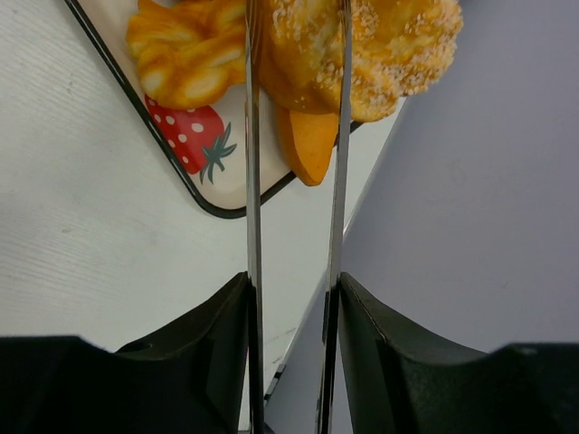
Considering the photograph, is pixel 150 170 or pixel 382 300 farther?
pixel 382 300

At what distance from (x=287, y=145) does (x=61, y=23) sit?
0.572 feet

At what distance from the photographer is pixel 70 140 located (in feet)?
0.780

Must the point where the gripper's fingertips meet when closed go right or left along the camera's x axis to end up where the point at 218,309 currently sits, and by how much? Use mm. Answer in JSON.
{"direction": "left", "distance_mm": 20}

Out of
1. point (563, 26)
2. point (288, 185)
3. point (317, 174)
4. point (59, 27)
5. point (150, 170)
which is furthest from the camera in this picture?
point (563, 26)

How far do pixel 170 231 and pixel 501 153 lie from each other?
357 millimetres

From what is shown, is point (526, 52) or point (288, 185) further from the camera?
point (526, 52)

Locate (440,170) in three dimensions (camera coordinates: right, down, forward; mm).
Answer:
(175, -64, 432)

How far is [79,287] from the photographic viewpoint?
0.858 feet

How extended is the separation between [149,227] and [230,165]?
0.086m

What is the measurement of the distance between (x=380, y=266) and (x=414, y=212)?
7.7cm

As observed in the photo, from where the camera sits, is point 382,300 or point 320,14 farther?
point 382,300

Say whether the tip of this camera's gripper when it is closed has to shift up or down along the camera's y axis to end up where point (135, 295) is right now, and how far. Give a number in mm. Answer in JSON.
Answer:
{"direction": "down", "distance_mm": 42}

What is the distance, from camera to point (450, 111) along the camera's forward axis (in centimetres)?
45.5

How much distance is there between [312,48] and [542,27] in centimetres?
39.9

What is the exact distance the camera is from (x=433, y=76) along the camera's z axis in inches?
8.57

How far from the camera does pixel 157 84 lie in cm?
23.9

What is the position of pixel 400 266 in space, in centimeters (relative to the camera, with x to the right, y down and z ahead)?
(12.2, 5.1, 41.8)

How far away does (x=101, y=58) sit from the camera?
238 millimetres

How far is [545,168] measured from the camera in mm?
357

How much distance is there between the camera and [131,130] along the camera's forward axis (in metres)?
0.260

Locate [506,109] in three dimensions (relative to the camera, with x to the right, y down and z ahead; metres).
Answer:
(0.243, -0.131, 0.409)

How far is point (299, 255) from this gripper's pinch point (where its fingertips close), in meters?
0.247

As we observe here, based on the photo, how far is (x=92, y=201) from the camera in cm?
25.5

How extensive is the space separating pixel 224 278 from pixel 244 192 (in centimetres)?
8.5

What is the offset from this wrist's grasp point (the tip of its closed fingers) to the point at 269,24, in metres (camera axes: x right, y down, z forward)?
(-0.013, -0.120, 0.034)

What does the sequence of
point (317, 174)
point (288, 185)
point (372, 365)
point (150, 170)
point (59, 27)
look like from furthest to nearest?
point (288, 185) > point (317, 174) > point (150, 170) > point (59, 27) > point (372, 365)
